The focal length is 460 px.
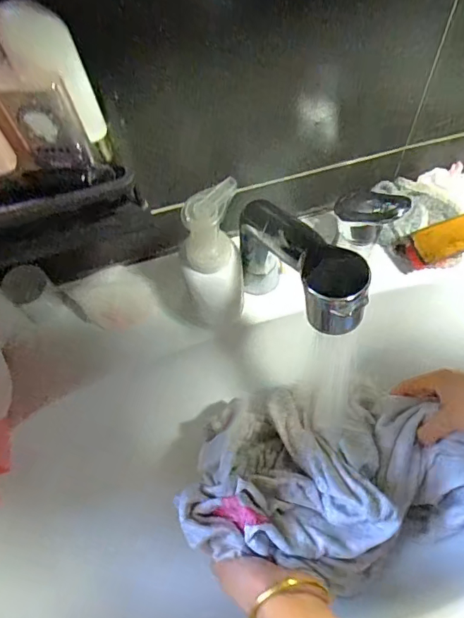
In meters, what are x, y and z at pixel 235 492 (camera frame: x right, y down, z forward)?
(0.003, 0.166, 0.408)

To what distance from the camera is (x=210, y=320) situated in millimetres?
478

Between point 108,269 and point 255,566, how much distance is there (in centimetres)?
34.3

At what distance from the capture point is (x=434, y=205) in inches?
21.97

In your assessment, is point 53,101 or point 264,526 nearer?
point 53,101

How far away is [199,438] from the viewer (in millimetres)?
578

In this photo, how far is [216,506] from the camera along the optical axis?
40.0 cm

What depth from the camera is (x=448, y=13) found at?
0.417 m

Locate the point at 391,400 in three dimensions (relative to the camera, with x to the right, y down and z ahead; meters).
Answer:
(0.176, 0.101, 0.495)

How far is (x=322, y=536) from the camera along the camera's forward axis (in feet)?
1.324

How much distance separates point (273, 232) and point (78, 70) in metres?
0.179

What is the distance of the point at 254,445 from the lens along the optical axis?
1.709 feet

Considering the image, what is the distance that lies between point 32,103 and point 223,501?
33.3cm

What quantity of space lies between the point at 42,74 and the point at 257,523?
0.370m

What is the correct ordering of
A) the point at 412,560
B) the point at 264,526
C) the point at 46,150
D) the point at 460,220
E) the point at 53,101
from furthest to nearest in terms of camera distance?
the point at 460,220 > the point at 412,560 > the point at 264,526 > the point at 46,150 > the point at 53,101

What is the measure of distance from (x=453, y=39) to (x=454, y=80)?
0.058 m

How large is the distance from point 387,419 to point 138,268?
1.067 feet

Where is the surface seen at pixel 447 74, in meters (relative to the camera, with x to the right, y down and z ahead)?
(0.224, -0.243, 0.491)

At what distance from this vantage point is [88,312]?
0.506 metres

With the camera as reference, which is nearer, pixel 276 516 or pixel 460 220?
pixel 276 516

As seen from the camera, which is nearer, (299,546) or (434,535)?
(299,546)

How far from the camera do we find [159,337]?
1.805ft

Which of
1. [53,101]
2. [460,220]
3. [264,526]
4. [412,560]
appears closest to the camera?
[53,101]
